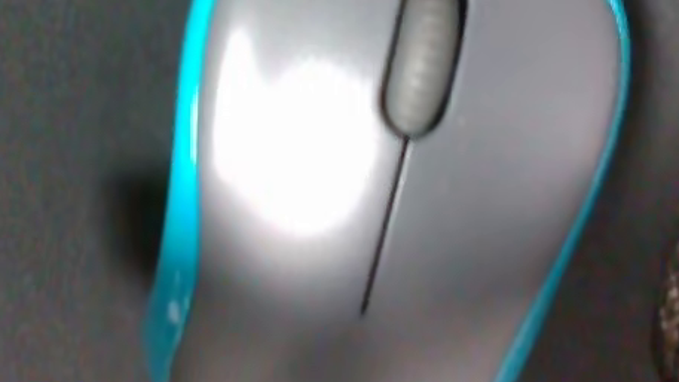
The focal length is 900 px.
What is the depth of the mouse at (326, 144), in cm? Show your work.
Physical size: about 5.2 cm
Endpoints: (175, 124), (602, 181)
Apparent size = sqrt((602 - 175)^2 + (181 - 124)^2) = 431 px
Depth = focal length * physical size / apparent size = 900 * 5.2 / 431 = 10.9 cm
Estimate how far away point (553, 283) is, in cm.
11.2
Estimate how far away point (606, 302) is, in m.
0.15
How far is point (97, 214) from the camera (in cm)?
14.7
